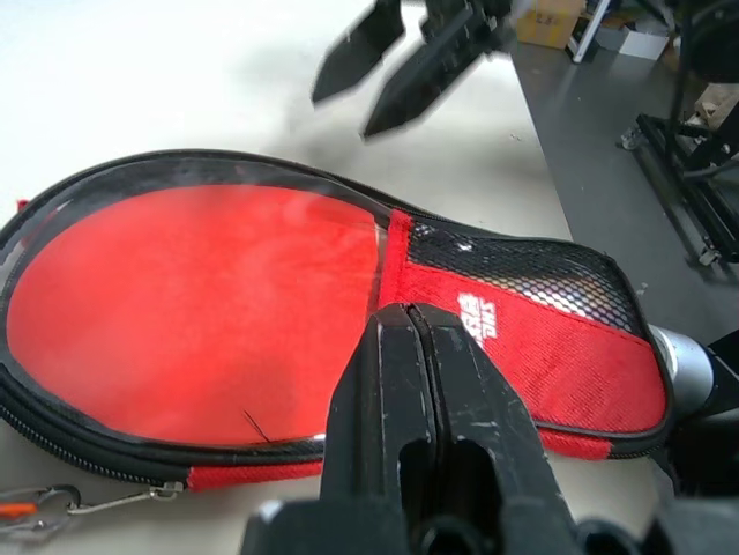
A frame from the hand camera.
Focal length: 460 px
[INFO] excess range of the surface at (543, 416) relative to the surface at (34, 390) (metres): 0.037
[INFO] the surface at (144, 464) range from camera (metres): 0.131
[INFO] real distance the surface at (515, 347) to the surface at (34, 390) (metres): 0.165
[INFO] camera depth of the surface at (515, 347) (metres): 0.180
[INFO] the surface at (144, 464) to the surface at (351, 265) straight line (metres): 0.109
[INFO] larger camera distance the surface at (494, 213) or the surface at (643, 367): surface at (494, 213)
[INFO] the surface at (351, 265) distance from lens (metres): 0.201
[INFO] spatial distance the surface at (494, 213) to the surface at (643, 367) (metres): 0.123
